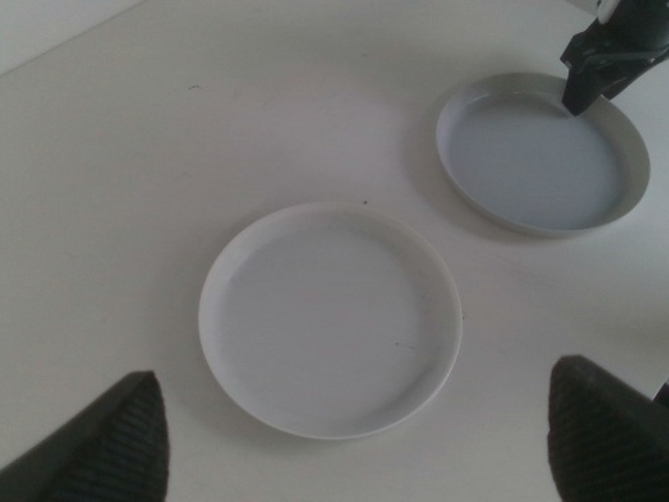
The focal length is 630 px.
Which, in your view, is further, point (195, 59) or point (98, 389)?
point (195, 59)

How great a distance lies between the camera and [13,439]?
1.391ft

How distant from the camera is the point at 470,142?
602 millimetres

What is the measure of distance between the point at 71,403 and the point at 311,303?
0.182m

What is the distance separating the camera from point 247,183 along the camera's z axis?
576mm

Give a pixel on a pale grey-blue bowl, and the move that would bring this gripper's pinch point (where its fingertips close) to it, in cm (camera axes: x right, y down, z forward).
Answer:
(541, 154), offset (18.9, -12.2, 47.4)

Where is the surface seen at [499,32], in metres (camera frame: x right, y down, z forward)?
(0.187, -0.248, 0.718)

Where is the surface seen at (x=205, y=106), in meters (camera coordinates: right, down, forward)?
(-0.129, -0.145, 0.636)

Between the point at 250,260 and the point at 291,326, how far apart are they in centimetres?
7.5

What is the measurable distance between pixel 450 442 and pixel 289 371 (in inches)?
4.82

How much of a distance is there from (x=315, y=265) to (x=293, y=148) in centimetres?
14.4

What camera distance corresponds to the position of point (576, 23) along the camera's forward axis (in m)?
0.734

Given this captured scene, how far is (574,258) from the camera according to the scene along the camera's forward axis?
52.9 centimetres

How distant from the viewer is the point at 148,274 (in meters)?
0.511

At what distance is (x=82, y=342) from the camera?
1.539ft

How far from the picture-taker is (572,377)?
4.22 inches

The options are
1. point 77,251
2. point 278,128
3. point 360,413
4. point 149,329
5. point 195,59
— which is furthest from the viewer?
point 195,59

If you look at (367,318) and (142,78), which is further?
(142,78)

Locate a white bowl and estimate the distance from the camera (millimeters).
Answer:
(331, 320), 478 millimeters
